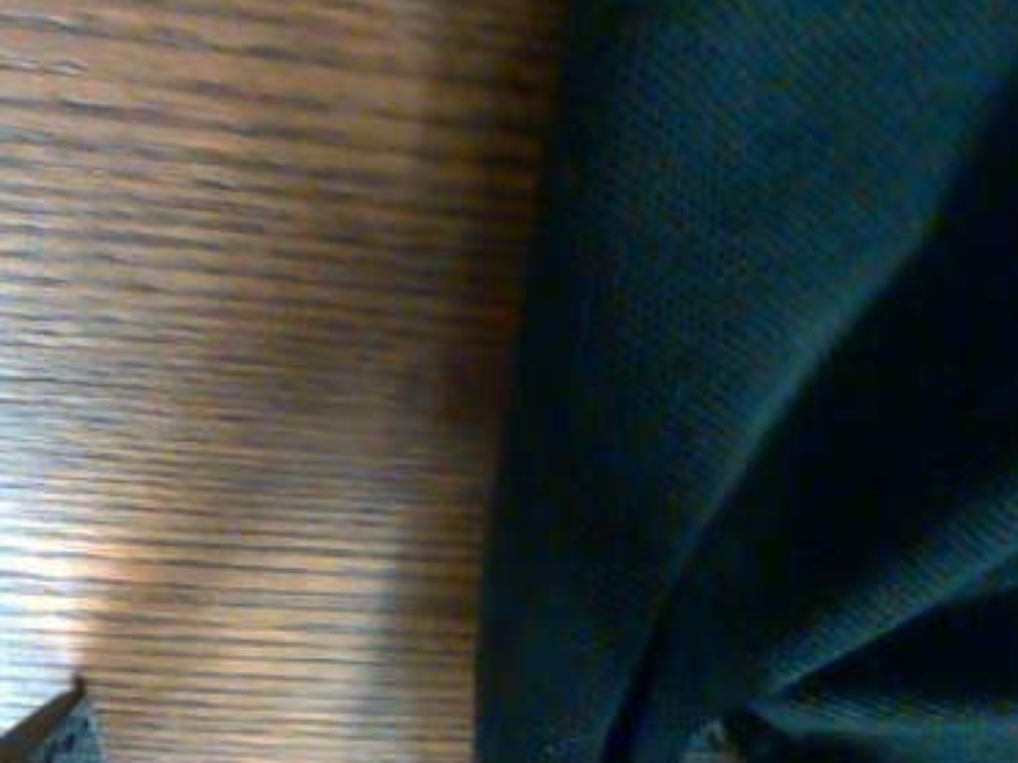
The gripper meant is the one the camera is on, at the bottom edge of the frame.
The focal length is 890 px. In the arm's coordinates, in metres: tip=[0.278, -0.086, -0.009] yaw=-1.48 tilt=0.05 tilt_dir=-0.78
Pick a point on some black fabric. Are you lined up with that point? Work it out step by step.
Black fabric: pixel (884, 500)
Spot straight below the gripper: (388, 709)
Error right in the image ≈ 0.045 m
Error up in the image ≈ 0.031 m
Image right, in the arm's axes = (cos(yaw), sin(yaw)) = (cos(-1.48), sin(-1.48)) = (0.091, -0.996)
Image up, in the arm's axes = (-sin(yaw), cos(yaw)) = (0.996, 0.091)
Move = error right · image right + error up · image up = 0.045 · (0.091, -0.996) + 0.031 · (0.996, 0.091) = (0.035, -0.042) m
Goal = tip + move = (0.278, -0.086) + (0.035, -0.042) = (0.313, -0.128) m
Length of the move = √(0.035² + (-0.042)²) = 0.055 m
Lined up (within 0.02 m)? 0.055 ≥ 0.02, so no
